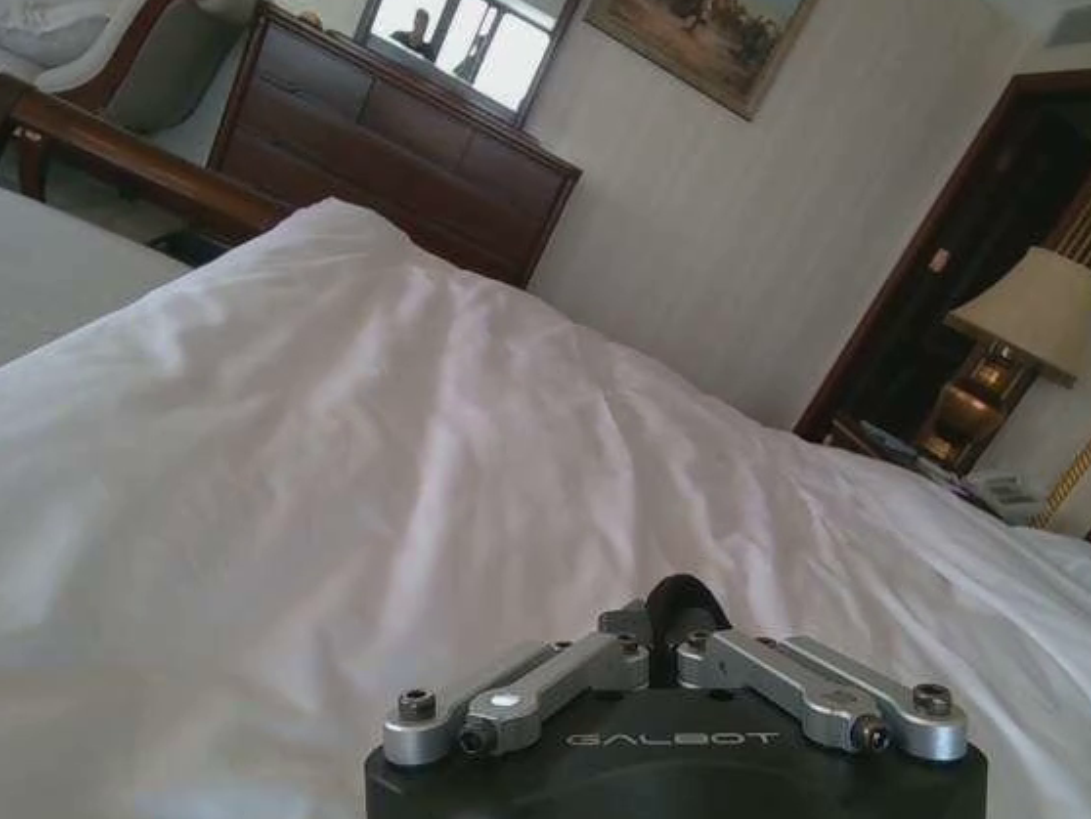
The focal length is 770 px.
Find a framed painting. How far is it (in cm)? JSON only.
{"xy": [718, 26], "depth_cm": 304.3}
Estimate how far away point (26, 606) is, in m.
0.287
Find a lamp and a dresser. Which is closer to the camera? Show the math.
Lamp: pixel (1031, 317), depth ≈ 223.1 cm
Dresser: pixel (323, 122), depth ≈ 253.7 cm
Compare the depths: 223.1 < 253.7
Closer: lamp
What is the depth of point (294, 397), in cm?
57.6
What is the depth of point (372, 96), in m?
2.535
